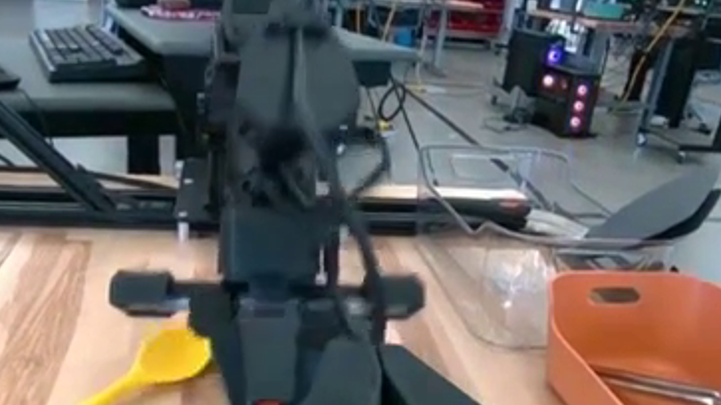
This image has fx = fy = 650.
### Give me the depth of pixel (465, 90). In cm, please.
603.5 cm

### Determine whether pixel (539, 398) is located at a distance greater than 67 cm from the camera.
no

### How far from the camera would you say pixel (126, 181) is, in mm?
792 mm

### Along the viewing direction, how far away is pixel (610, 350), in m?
0.531 m

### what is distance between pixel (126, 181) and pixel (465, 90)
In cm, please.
547.1 cm

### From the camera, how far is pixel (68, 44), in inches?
44.9 in

